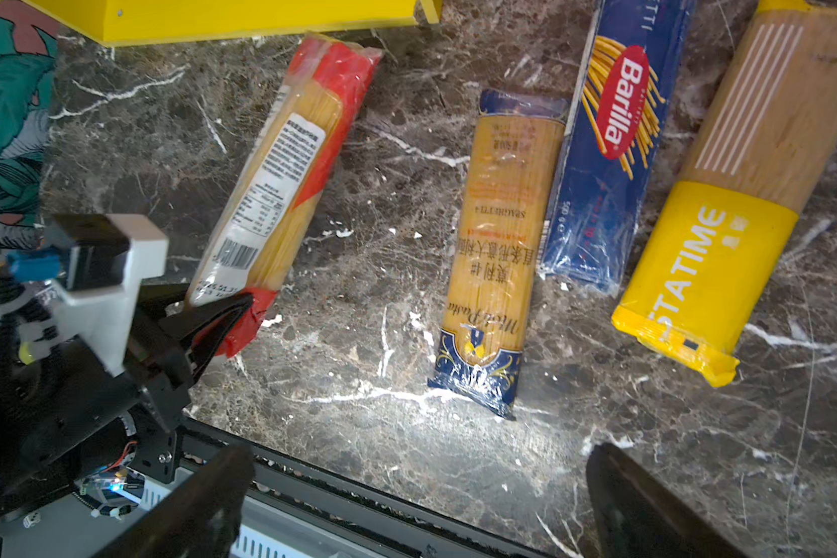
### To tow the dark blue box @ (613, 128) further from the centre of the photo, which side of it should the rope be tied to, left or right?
Right.

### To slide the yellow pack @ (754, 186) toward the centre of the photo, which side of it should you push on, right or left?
Right.

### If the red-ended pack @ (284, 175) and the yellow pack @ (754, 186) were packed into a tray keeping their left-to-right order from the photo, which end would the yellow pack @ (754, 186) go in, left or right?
Right.

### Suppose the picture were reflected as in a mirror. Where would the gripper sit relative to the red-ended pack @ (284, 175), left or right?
Left.

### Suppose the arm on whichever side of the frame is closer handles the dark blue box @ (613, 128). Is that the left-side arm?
No.

